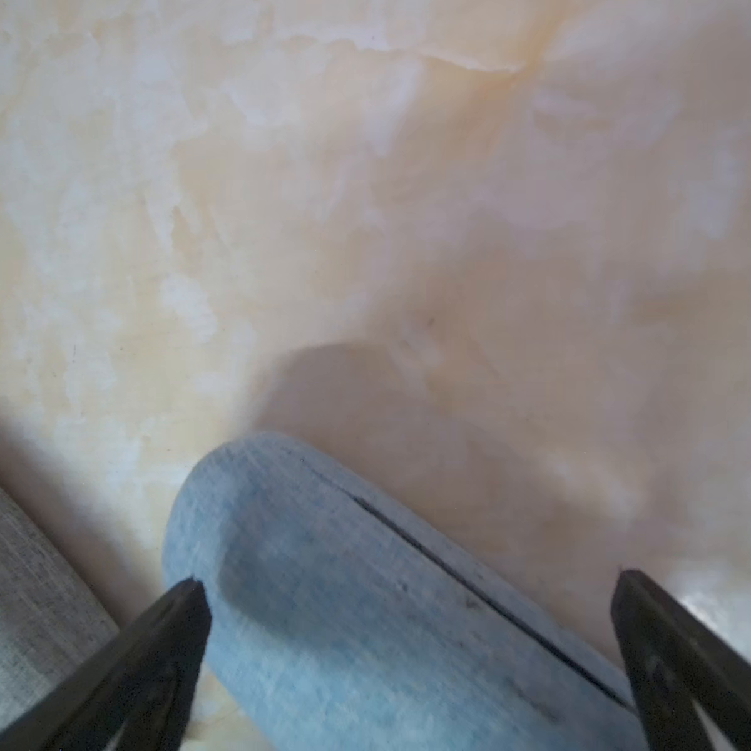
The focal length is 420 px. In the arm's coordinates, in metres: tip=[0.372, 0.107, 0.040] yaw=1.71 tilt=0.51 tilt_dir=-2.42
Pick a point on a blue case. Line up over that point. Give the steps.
Blue case: pixel (346, 586)
Spot straight below the gripper: (419, 602)
Offset right in the picture ~ -0.018 m
Offset up in the picture ~ 0.002 m
Picture right, in the arm's axes = (cos(yaw), sin(yaw)) = (cos(1.71), sin(1.71)) = (-0.139, 0.990)
Picture up, in the arm's axes = (-sin(yaw), cos(yaw)) = (-0.990, -0.139)
Move = offset right * picture right + offset up * picture up = -0.018 * (-0.139, 0.990) + 0.002 * (-0.990, -0.139) = (0.001, -0.018) m
Target = tip + move = (0.372, 0.107) + (0.001, -0.018) = (0.373, 0.089) m
Length of the move = sqrt(0.001**2 + (-0.018)**2) = 0.018 m
Already lined up (within 0.02 m)? 0.018 < 0.02, so yes
